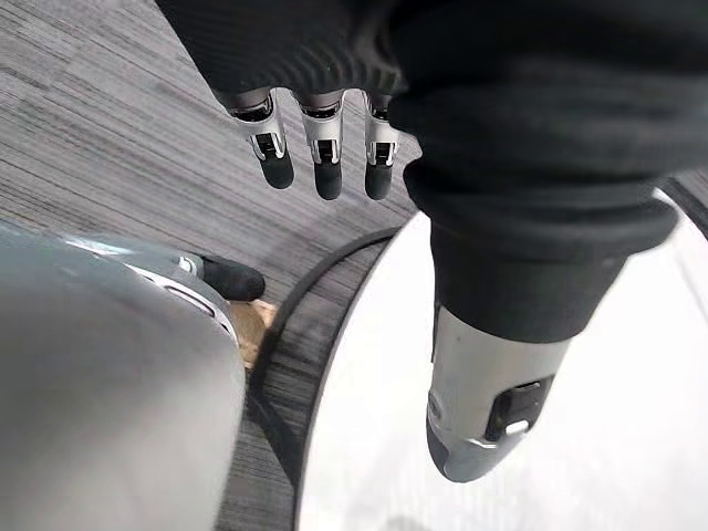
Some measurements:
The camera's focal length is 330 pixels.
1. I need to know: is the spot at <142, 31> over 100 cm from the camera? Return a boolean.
False
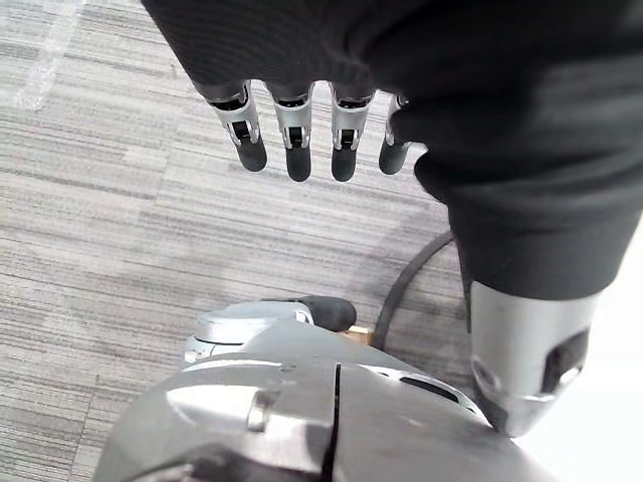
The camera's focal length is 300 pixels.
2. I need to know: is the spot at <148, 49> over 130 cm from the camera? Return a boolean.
False
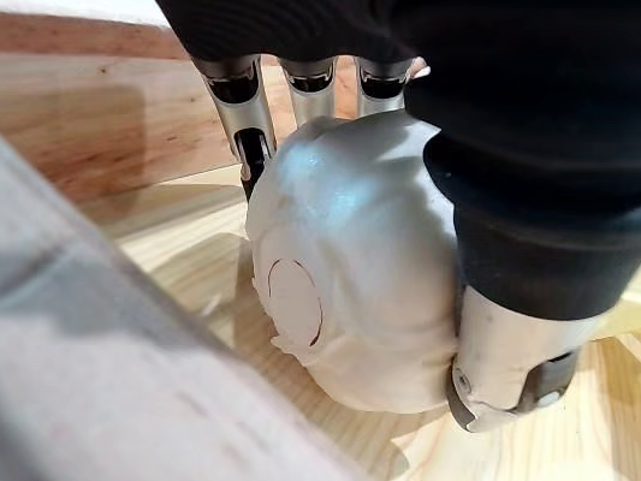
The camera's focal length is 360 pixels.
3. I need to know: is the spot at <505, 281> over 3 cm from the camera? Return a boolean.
True
